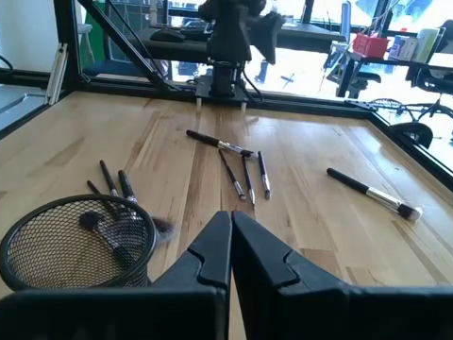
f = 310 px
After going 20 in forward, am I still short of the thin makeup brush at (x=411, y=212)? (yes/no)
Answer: no
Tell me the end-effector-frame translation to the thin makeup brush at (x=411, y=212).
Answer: It's 25.9 cm right, 13.6 cm down and 25.3 cm forward.
